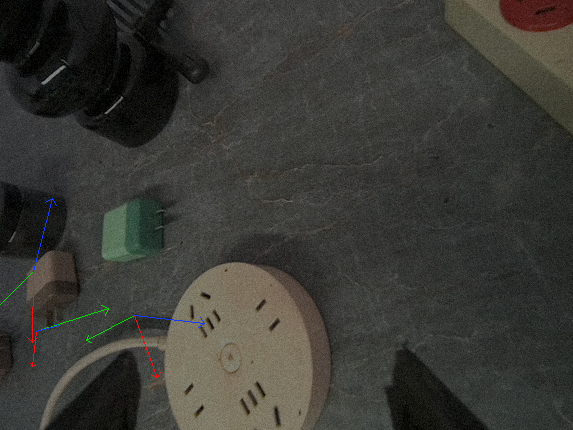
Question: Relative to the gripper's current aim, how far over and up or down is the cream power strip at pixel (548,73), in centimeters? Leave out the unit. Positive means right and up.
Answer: [13.3, 6.5]

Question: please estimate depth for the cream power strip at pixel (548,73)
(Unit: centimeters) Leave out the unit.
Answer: 15.1

